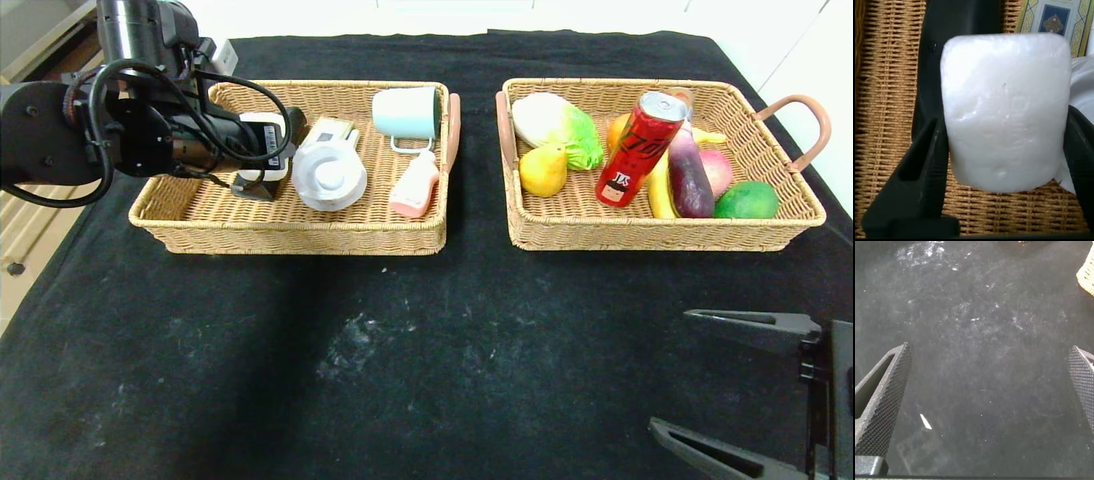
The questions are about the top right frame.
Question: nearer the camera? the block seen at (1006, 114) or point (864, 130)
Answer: block seen at (1006, 114)

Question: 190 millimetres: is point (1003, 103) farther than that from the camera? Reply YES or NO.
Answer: NO

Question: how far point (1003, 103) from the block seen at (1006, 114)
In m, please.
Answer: 0.005

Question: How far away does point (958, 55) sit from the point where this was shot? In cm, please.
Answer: 9.5

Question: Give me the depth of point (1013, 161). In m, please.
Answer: 0.107

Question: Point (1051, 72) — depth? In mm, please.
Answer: 94

